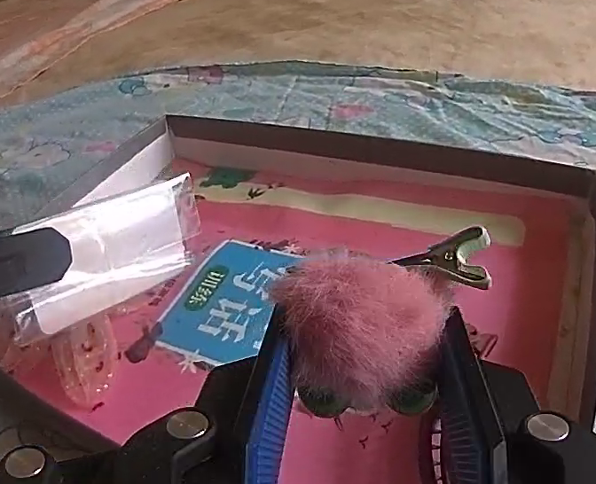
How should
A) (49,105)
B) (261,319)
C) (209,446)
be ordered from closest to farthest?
(209,446)
(261,319)
(49,105)

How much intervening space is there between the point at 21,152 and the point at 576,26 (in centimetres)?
63.1

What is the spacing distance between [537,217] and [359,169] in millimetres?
114

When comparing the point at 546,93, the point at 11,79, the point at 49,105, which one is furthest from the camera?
the point at 11,79

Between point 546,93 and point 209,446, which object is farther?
point 546,93

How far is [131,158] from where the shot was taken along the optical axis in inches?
14.47

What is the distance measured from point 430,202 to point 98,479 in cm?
27.3

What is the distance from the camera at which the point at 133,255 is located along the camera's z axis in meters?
0.199

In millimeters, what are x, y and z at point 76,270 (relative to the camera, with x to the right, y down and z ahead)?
(-80, 12, 186)

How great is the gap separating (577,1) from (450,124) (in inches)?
17.20

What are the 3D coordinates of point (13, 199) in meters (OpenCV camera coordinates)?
(-0.226, -0.028, 0.389)

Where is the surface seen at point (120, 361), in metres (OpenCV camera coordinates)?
(-0.089, 0.060, 0.259)

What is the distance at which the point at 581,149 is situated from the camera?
35.2 cm

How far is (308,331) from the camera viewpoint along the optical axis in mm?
107

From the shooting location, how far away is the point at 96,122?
0.483 m

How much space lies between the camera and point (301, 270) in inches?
4.61

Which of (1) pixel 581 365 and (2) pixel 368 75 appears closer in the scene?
(1) pixel 581 365

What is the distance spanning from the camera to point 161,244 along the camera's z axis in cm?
20.5

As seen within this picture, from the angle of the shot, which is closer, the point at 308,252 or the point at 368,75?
the point at 308,252

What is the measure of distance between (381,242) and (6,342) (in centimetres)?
20.8

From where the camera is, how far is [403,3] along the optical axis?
666mm

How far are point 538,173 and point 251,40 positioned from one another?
41.9cm

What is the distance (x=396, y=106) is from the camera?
1.411 ft
